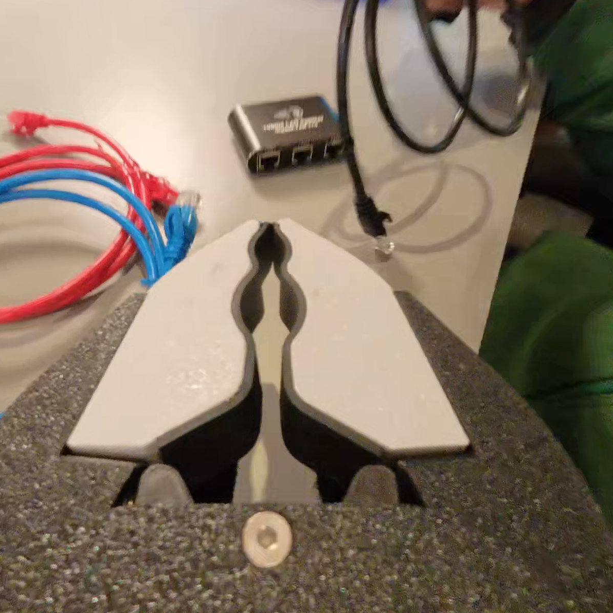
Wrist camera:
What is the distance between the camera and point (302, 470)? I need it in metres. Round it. Point (302, 470) sits about 0.18 m away.
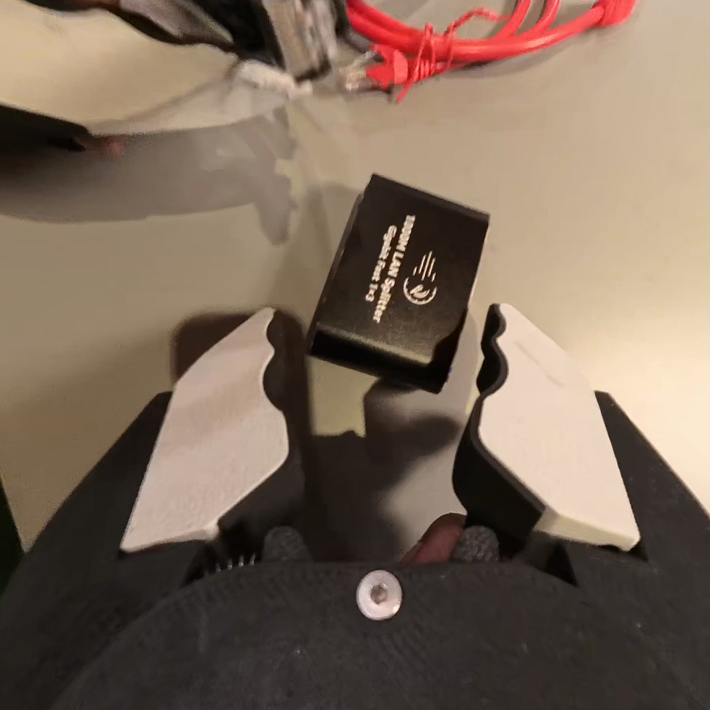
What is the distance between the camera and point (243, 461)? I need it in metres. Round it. Point (243, 461) sits about 0.08 m away.
